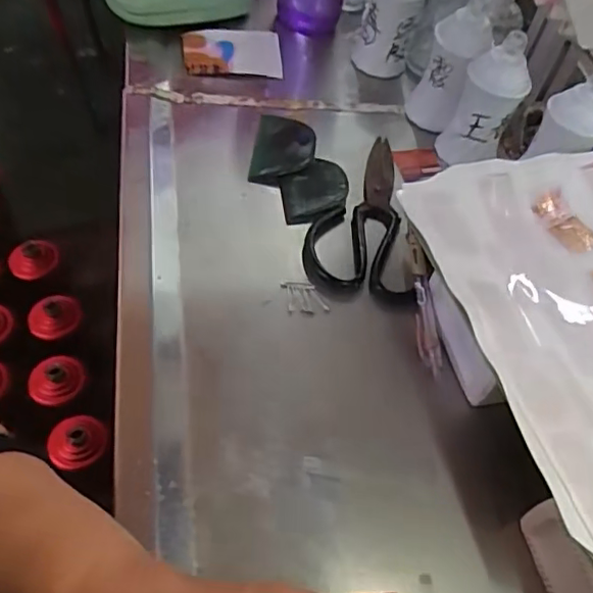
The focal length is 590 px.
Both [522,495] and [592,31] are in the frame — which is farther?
[592,31]

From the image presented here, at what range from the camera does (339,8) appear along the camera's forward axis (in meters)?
0.699

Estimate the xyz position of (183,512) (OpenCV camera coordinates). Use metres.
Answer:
(-0.067, 0.127, 0.339)

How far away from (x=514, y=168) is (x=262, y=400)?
0.890 feet

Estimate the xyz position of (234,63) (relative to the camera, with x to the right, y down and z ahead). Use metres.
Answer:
(-0.060, -0.224, 0.594)

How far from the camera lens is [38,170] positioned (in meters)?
1.381

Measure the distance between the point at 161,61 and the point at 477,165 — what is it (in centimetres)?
33.0

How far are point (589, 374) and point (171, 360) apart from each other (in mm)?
276

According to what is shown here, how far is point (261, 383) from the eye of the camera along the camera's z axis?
39.8 cm

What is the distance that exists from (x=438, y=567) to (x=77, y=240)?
2.870 ft

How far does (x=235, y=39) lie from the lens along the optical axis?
61.5 cm

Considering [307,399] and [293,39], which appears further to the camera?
[293,39]

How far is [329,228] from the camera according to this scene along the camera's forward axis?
50.0 cm

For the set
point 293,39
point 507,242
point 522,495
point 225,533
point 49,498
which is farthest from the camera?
point 293,39

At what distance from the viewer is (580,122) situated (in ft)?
1.654

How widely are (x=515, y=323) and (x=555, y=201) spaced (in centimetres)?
13.4

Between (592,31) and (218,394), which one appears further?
(592,31)

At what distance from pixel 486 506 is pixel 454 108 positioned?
1.188ft

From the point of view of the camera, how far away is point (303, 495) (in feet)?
1.167

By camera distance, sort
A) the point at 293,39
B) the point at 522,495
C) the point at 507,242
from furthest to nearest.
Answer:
the point at 293,39 > the point at 507,242 > the point at 522,495

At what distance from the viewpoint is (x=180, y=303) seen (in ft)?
1.416

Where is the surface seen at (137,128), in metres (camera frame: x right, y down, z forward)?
(-0.140, -0.147, 0.535)

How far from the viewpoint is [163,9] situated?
602 mm
